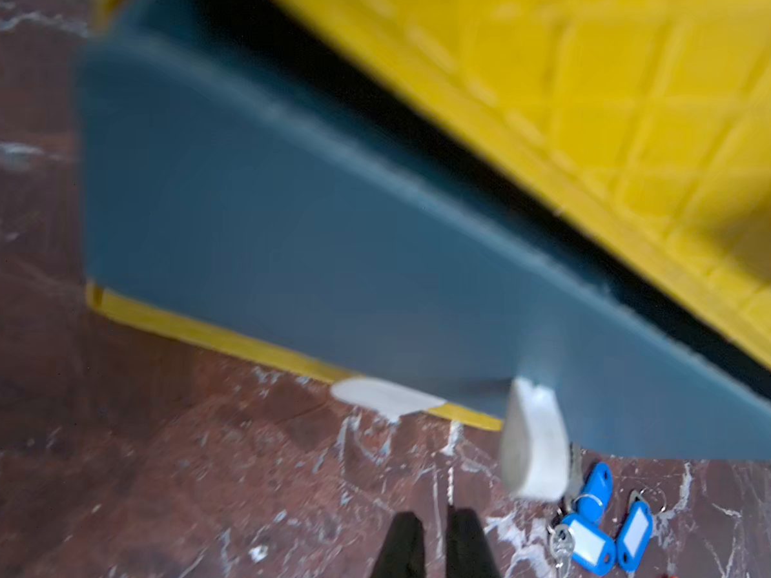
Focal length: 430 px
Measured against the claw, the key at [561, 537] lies right.
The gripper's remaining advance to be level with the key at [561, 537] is one hundred three millimetres.
